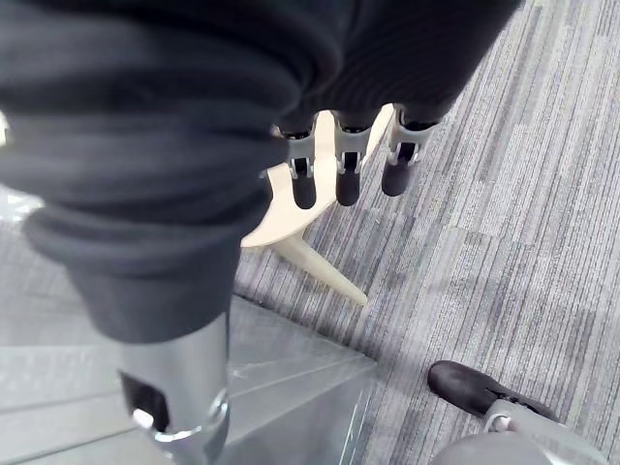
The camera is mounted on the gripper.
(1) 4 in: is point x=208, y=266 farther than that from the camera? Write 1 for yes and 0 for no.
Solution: 0
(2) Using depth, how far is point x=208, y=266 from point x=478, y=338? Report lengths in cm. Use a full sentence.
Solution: Point x=208, y=266 and point x=478, y=338 sit about 58.3 cm from each other.
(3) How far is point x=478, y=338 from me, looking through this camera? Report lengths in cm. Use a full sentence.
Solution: The camera is separated from point x=478, y=338 by 51.9 cm.
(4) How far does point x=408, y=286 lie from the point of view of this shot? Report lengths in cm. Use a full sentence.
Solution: Point x=408, y=286 lies at roughly 58.2 cm from the camera.
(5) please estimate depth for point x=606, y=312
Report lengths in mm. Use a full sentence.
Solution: The depth of point x=606, y=312 is 470 mm.
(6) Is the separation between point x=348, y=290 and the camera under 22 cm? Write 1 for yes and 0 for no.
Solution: 0
